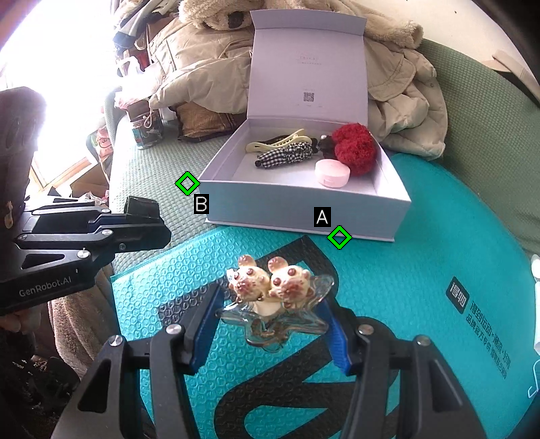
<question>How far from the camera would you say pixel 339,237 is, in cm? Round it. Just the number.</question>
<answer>22</answer>
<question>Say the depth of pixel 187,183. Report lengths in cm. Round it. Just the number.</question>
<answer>30</answer>
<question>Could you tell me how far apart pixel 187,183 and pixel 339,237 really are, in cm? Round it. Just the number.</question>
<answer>24</answer>
